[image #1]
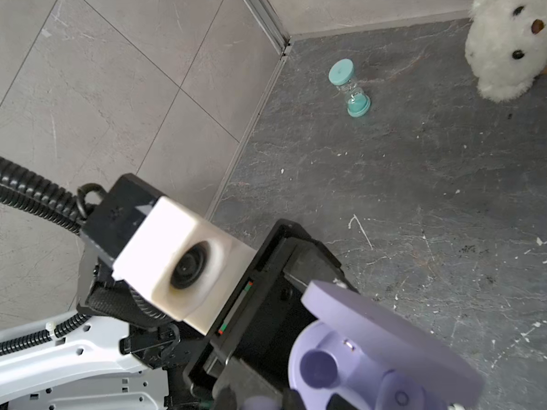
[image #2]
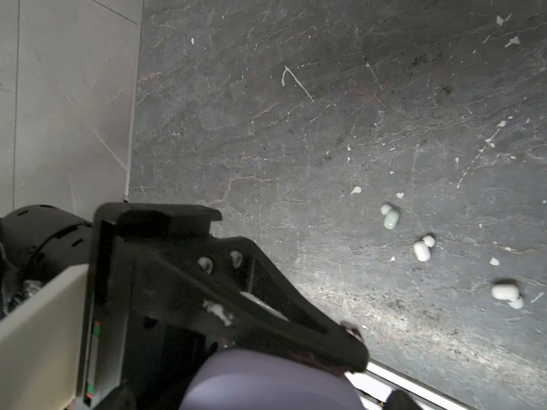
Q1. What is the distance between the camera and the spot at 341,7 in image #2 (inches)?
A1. 16.3 inches

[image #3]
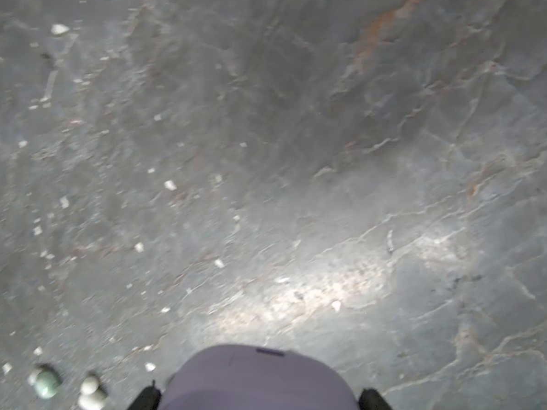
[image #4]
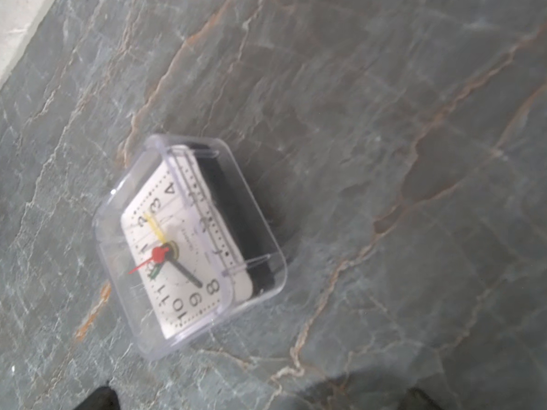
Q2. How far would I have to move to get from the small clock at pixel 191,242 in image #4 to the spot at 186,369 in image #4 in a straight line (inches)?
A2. 2.6 inches

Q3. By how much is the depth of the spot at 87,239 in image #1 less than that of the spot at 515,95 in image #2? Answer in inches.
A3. 8.3 inches

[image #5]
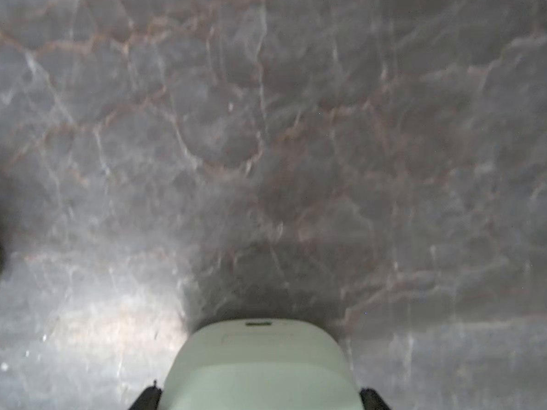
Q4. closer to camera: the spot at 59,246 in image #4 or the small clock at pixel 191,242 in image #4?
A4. the small clock at pixel 191,242 in image #4

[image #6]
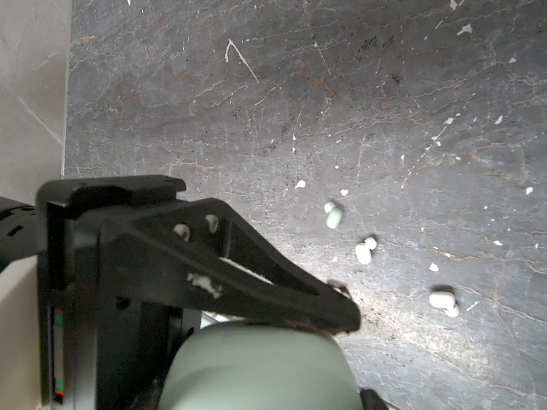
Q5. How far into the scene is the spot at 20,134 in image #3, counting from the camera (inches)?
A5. 8.2 inches

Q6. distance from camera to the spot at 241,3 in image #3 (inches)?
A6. 6.4 inches

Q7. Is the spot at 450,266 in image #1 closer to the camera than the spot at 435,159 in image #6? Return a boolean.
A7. false

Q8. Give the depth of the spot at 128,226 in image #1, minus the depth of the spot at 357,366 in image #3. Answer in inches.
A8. -3.6 inches

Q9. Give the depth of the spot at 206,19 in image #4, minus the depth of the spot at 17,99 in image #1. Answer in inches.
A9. -15.3 inches

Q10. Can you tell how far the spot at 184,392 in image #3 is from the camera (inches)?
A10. 2.9 inches

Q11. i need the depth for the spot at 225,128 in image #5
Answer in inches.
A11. 3.5 inches

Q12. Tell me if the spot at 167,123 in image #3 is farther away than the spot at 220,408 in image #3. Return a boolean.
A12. true

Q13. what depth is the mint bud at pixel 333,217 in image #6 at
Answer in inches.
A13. 13.4 inches

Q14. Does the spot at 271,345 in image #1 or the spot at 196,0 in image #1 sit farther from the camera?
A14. the spot at 196,0 in image #1

